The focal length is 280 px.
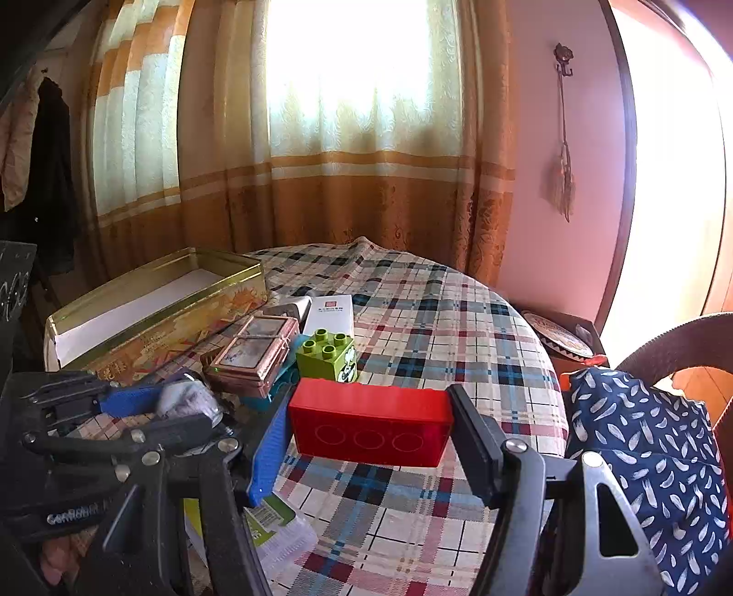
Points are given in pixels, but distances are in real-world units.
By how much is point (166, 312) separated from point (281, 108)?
0.66 m

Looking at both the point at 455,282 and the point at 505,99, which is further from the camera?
the point at 505,99

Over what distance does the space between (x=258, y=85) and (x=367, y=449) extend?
87.9 cm

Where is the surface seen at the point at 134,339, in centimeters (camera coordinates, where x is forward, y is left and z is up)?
(17.9, 20.4, -2.1)

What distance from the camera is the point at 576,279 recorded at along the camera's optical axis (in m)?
0.73

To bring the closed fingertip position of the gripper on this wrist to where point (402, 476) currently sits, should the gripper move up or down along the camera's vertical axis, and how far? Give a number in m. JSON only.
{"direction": "down", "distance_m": 0.050}

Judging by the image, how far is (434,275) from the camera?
36.8 centimetres

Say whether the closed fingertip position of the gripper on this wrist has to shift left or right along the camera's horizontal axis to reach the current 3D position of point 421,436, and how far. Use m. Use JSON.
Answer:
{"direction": "right", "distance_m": 0.018}

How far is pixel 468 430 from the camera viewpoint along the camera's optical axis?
0.274 feet

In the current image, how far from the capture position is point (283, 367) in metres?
0.18

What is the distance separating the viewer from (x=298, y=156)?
0.66m

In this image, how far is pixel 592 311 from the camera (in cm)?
77.2

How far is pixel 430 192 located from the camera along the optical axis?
64.6 centimetres

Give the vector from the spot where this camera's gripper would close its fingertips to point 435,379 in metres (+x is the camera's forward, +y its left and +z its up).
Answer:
(0.075, -0.048, -0.011)

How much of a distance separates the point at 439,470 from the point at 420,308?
194 mm

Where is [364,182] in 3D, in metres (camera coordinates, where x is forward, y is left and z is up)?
(0.660, 0.013, 0.338)

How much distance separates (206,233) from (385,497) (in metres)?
0.86

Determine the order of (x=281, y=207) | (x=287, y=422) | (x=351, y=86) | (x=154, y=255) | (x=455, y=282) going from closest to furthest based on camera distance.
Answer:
1. (x=287, y=422)
2. (x=455, y=282)
3. (x=351, y=86)
4. (x=281, y=207)
5. (x=154, y=255)

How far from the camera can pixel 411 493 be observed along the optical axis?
124 millimetres

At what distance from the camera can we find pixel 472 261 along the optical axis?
25.46 inches

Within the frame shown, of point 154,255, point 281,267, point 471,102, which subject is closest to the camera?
point 281,267

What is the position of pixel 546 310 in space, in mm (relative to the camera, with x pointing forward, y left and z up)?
(798, -582, 18)

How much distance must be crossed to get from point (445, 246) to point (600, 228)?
1.791ft

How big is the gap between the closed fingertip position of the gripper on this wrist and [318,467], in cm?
6.0

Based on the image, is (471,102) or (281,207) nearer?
(471,102)

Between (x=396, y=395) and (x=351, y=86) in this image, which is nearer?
(x=396, y=395)

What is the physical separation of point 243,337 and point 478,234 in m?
0.58
